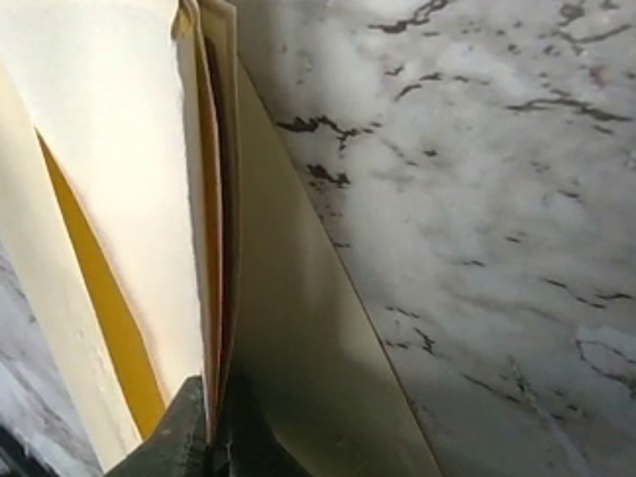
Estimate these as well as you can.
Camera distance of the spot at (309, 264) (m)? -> About 0.107 m from the camera.
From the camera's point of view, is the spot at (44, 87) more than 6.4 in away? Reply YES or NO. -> NO
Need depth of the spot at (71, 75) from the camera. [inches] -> It's 4.6 in away.
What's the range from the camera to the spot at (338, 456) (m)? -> It's roughly 0.129 m from the lens.
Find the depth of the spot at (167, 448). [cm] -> Roughly 10.1 cm from the viewpoint.
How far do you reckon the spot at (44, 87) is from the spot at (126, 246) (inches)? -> 1.2 in
